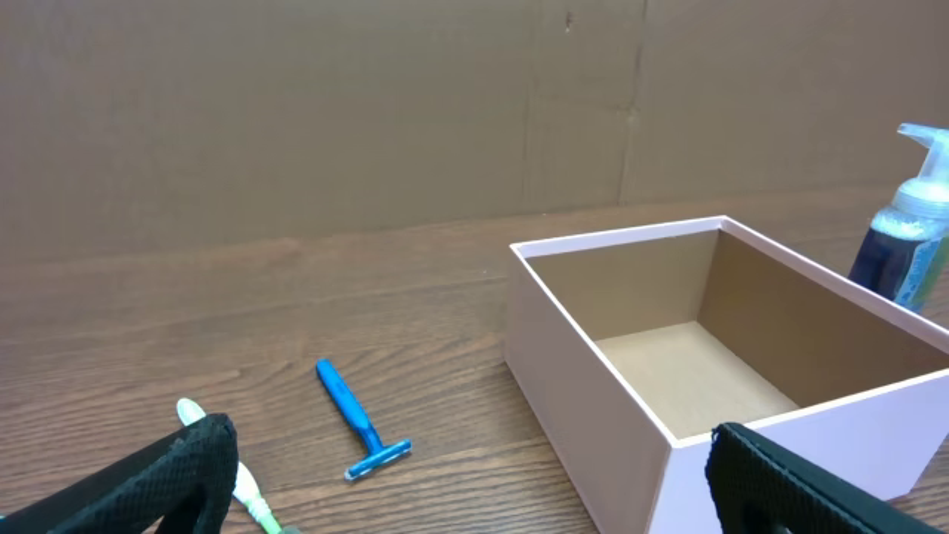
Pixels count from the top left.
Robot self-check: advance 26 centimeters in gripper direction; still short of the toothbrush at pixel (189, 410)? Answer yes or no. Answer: no
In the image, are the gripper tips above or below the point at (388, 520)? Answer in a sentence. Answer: In the image, the gripper tips are above the point at (388, 520).
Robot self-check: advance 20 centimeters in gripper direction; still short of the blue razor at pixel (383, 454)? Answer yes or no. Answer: no
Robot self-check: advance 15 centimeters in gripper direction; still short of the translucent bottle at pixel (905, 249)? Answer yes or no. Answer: yes
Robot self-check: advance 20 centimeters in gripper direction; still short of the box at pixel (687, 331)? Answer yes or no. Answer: yes
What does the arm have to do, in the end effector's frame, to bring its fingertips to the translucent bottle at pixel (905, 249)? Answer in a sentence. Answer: Measured from the fingertips in the end effector's frame, the translucent bottle at pixel (905, 249) lies 34.1 centimeters to the right, 8.1 centimeters down and 27.7 centimeters forward.
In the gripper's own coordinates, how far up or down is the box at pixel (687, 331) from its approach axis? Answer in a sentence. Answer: The gripper's vertical error to the box at pixel (687, 331), expressed in its own frame, is 16.2 centimeters down.
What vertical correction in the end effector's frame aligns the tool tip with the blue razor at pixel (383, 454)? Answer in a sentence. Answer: The TCP, moving up or down in the gripper frame to center on the blue razor at pixel (383, 454), needs to go 15.9 centimeters down.
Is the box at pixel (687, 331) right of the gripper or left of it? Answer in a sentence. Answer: To line up with the box at pixel (687, 331), the gripper must shift right.
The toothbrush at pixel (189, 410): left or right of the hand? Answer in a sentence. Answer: In this image, the toothbrush at pixel (189, 410) sits on the gripper's left.
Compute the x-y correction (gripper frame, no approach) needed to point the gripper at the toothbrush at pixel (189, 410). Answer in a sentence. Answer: To center the toothbrush at pixel (189, 410) on the tool axis, the gripper moves 19.9 centimeters to the left and 16.1 centimeters down.
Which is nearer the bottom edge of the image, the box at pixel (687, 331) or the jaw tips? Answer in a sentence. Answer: The jaw tips are nearer the bottom of the image than the box at pixel (687, 331).
